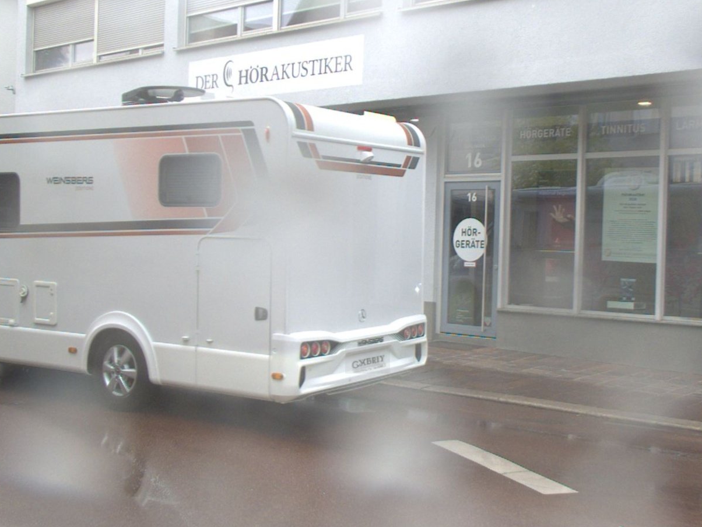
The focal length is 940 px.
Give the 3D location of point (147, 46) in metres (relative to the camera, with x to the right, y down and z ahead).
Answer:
(-3.73, -3.80, 17.38)

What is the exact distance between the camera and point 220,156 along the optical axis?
7870 mm

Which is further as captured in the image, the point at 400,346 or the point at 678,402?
the point at 678,402

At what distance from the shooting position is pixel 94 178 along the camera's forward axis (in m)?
8.63

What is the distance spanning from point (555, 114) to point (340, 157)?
724cm

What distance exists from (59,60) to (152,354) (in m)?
13.7

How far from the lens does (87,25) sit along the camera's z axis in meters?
18.7

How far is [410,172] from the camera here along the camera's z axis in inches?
331

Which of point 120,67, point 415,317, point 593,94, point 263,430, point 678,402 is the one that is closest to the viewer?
point 263,430

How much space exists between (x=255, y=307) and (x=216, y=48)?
908 cm

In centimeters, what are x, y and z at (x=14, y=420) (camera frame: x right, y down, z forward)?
(-320, 142, 915)

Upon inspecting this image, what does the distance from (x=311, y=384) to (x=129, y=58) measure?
12.2 m

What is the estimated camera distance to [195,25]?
16.7m

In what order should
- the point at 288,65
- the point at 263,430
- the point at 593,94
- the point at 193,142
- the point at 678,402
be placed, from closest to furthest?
1. the point at 263,430
2. the point at 193,142
3. the point at 678,402
4. the point at 593,94
5. the point at 288,65

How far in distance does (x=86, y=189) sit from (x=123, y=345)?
1399 mm

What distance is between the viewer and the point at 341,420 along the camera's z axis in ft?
26.6

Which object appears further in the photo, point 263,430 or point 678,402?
point 678,402

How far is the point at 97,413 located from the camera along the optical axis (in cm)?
856

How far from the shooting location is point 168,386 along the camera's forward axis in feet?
26.8

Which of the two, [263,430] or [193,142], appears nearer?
[263,430]

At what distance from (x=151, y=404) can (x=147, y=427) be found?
0.18 m

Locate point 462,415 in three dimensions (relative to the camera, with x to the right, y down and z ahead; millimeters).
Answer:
(1037, 1345, 8750)

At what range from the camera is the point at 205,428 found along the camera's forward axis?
7.84 meters
